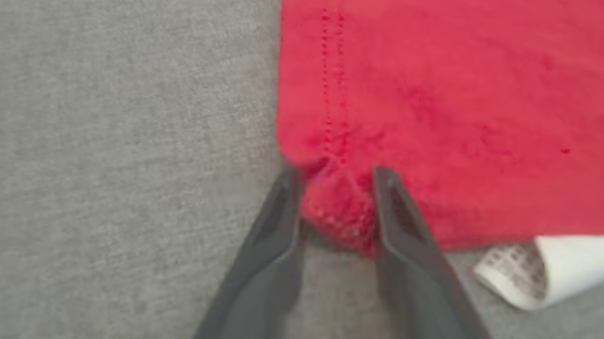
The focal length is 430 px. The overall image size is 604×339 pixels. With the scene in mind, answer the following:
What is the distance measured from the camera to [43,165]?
0.106 meters

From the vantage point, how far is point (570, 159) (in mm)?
96

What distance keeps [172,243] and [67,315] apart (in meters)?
0.022

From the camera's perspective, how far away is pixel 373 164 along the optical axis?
3.82 inches

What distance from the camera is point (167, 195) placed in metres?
0.101

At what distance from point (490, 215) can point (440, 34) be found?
55 mm

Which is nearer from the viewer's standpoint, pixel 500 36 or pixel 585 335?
pixel 585 335

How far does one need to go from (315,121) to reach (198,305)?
45 millimetres

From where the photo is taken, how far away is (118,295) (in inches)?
3.58

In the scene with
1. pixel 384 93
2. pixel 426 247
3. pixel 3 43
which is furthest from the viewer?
pixel 3 43

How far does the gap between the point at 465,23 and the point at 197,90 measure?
0.254 feet

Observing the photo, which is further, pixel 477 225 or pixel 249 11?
pixel 249 11

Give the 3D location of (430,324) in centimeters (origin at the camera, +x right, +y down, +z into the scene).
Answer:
(1.9, 2.2, 6.4)

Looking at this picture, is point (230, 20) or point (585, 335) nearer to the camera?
point (585, 335)

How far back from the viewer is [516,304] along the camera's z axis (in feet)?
0.282

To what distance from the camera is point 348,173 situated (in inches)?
3.76

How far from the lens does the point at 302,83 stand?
10.9 cm

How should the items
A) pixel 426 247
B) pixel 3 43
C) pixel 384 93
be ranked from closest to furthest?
pixel 426 247 < pixel 384 93 < pixel 3 43

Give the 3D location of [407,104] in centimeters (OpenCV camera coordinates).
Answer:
(2.6, -1.6, 10.5)

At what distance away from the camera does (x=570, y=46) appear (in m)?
0.114

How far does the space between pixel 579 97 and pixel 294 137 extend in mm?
74

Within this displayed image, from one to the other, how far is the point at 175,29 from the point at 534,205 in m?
0.108

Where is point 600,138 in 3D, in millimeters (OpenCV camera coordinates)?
(71, -7, 98)
